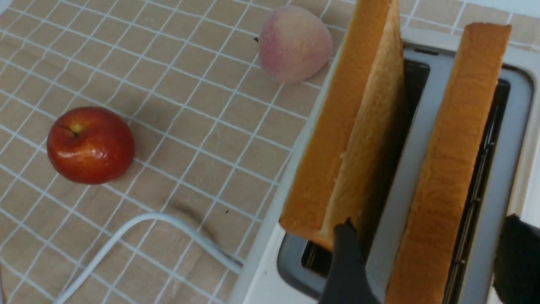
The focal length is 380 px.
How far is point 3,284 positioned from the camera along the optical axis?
1.205 feet

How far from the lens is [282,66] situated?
36.5 cm

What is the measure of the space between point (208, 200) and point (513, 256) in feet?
0.951

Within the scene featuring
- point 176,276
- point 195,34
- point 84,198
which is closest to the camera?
point 176,276

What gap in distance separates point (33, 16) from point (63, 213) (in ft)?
1.001

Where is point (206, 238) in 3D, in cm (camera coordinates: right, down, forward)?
(-6.4, 7.2, 34.5)

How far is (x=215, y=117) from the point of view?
39.3cm

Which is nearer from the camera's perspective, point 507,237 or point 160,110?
point 507,237

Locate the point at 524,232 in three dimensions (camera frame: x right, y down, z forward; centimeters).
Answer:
(6.3, 1.9, 9.8)

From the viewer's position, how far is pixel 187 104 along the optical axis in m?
0.407

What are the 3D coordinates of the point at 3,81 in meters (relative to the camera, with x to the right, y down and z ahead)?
(-0.341, -0.097, 0.476)

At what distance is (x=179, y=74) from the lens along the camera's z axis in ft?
1.396

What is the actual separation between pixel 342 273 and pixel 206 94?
345 mm

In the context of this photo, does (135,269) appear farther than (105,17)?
No

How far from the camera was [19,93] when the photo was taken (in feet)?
1.517

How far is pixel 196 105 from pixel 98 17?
205 millimetres

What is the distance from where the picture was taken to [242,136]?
0.378 meters

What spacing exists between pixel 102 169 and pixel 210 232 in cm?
11.2

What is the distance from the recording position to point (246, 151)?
37.1cm

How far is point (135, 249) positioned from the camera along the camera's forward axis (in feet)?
1.169

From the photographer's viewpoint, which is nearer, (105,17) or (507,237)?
(507,237)

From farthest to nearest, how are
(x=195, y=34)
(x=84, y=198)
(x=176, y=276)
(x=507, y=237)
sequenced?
(x=195, y=34)
(x=84, y=198)
(x=176, y=276)
(x=507, y=237)

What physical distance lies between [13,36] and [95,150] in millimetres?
301
